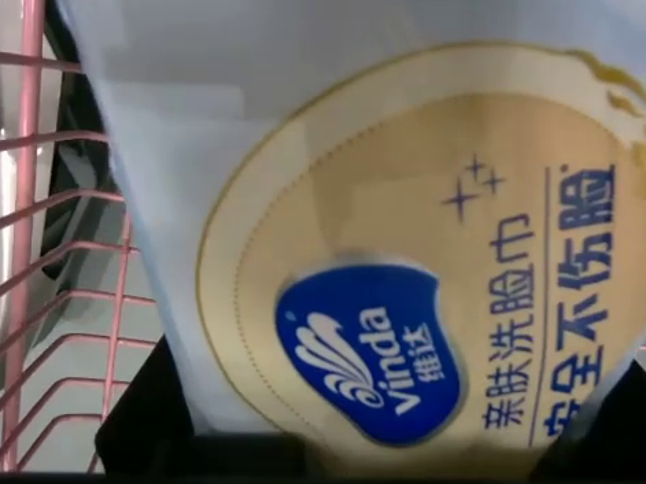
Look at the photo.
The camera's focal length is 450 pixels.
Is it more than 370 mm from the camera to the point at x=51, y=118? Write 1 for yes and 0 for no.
1

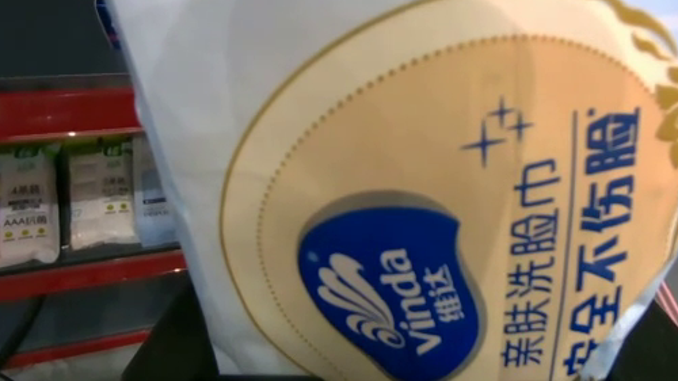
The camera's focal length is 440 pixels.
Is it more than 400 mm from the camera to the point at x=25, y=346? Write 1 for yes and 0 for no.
1

